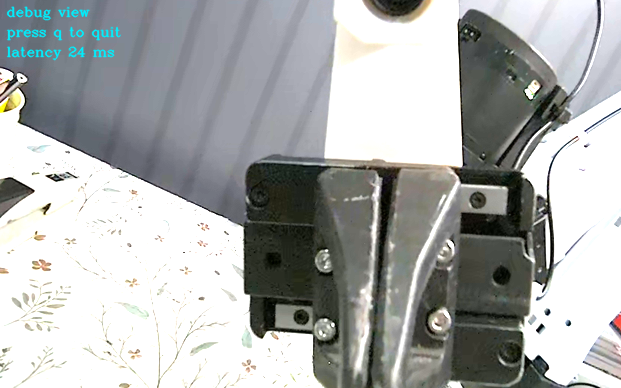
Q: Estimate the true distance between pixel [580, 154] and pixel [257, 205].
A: The real-world distance between pixel [580, 154] and pixel [257, 205] is approximately 23.5 centimetres.
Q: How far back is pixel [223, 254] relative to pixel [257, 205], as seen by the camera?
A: Measured from the camera, pixel [223, 254] sits behind pixel [257, 205] by 45.1 centimetres.
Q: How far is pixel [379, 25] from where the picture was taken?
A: Pixel [379, 25] sits 14.7 centimetres from the camera.
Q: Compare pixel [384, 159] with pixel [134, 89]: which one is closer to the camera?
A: Checking pixel [384, 159] against pixel [134, 89], the one with less depth is pixel [384, 159].
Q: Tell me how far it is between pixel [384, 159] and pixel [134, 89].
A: A string stretched from pixel [384, 159] to pixel [134, 89] would measure 58.4 centimetres.
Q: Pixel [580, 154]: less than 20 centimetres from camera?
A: No
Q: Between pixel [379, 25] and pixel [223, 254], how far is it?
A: The segment joining pixel [223, 254] and pixel [379, 25] has a length of 51.0 centimetres.
